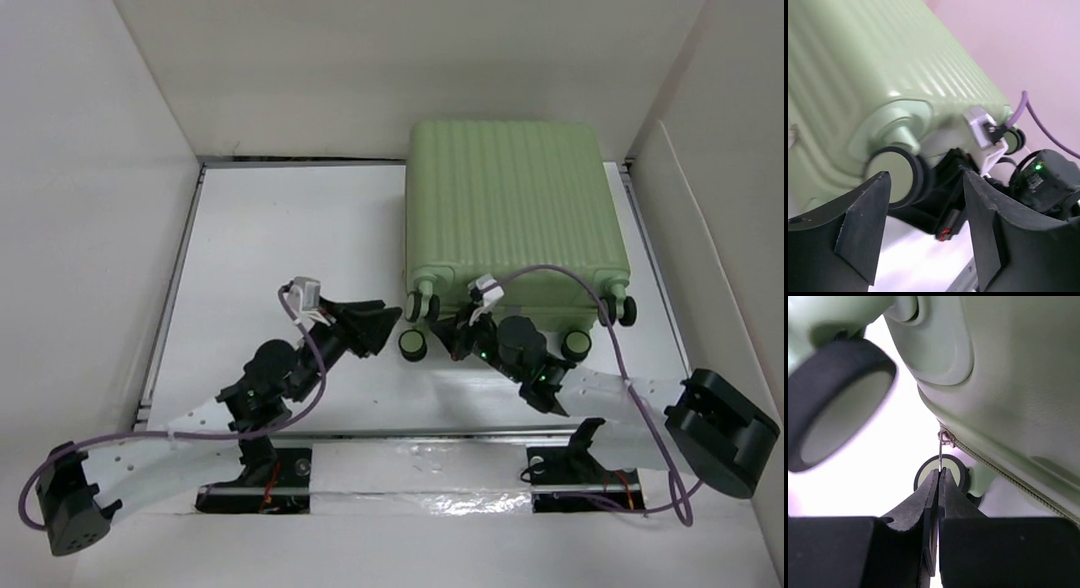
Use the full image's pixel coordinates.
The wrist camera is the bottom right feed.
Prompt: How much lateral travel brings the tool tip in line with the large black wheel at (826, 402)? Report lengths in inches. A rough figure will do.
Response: left by 1

